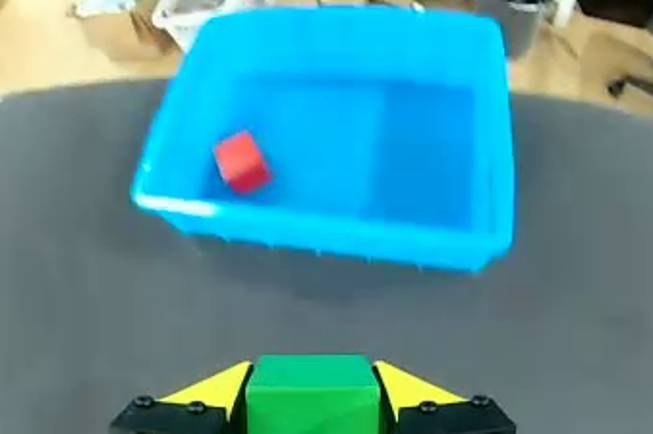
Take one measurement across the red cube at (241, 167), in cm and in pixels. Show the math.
Actual size ≈ 4.1 cm
Endpoints: (228, 140), (253, 190)
Size in the image = √((253 − 228)² + (190 − 140)²) = 56 px
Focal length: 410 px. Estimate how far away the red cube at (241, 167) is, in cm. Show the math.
Distance from the camera = focal length × actual size / size in the image = 410 × 4.1 / 56 = 30.0 cm
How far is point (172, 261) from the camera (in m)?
0.29
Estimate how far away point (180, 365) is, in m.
0.26
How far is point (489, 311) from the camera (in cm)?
24.6
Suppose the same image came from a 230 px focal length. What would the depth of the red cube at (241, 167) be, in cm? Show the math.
Distance from the camera = focal length × actual size / size in the image = 230 × 4.1 / 56 = 16.8 cm
